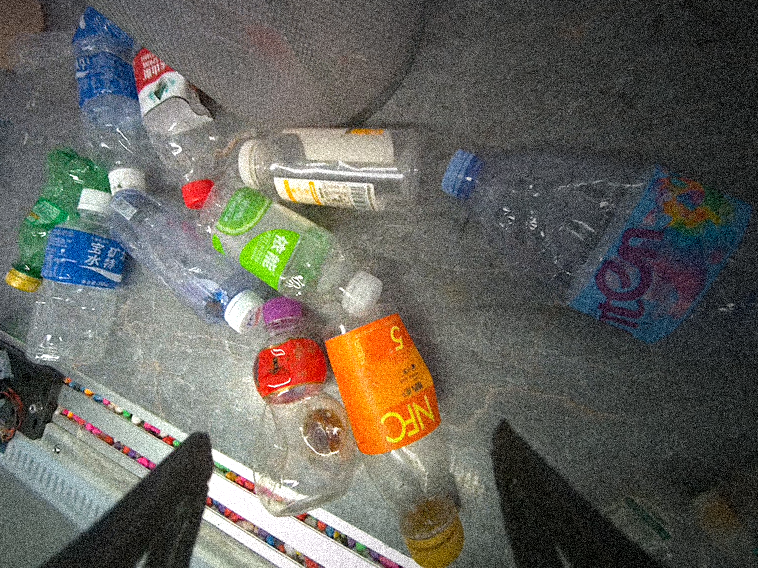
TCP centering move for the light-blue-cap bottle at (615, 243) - right: 16 centimetres / up: 1 centimetre
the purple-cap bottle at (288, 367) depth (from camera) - 24 centimetres
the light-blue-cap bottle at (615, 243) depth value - 20 centimetres
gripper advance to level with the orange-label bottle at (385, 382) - 10 centimetres
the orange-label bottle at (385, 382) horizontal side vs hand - right
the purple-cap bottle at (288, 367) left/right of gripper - left
